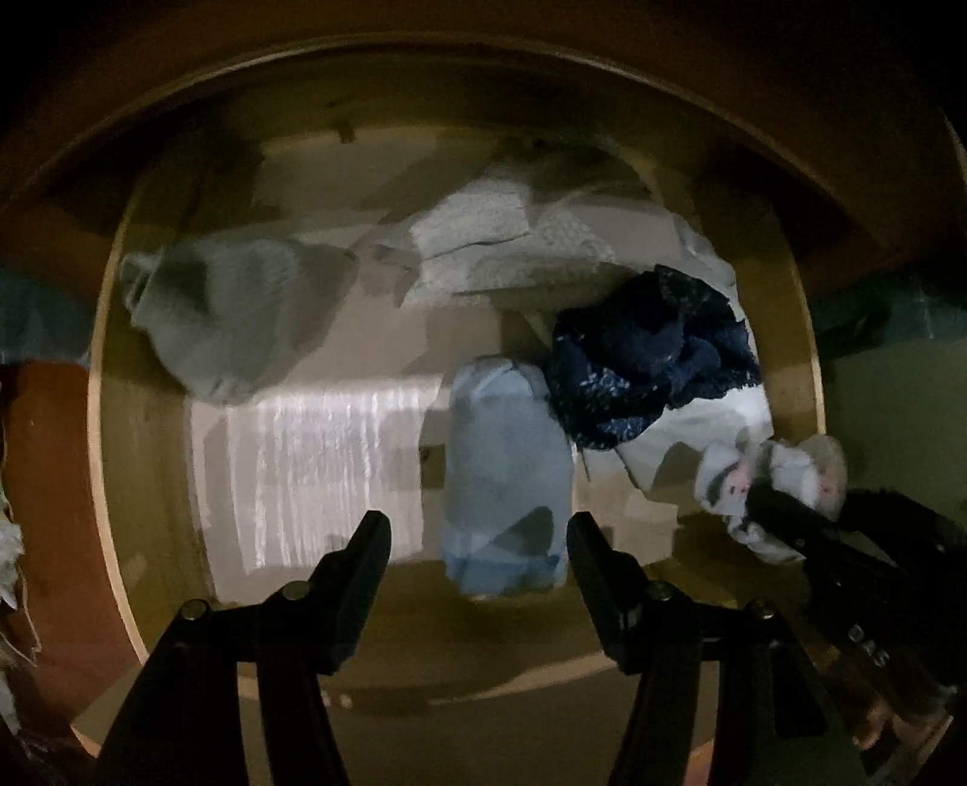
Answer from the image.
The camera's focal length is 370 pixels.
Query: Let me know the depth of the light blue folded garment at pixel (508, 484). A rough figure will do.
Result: 141 mm
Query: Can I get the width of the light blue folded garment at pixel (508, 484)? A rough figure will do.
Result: 52 mm
